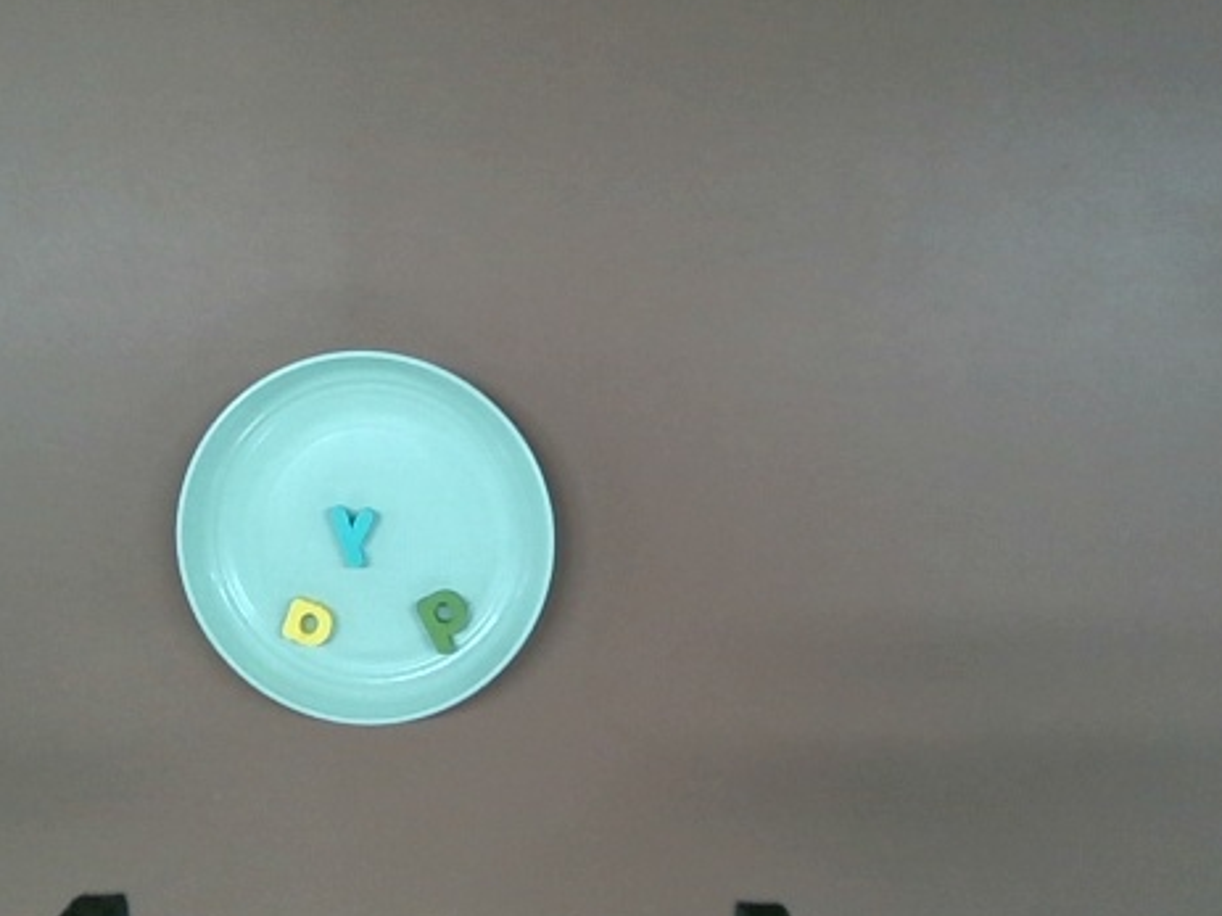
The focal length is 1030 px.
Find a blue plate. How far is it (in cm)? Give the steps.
Location: (362, 616)
Opposite edges: (178, 538), (552, 538)
Apparent span = 552 − 178 = 374 px
Real span ≈ 19.8 cm
Distance from the camera = focal length × real span / apparent span = 1030 × 19.8 / 374 = 54.5 cm
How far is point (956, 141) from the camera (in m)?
0.525
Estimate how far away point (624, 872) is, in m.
0.592
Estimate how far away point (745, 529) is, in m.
0.559
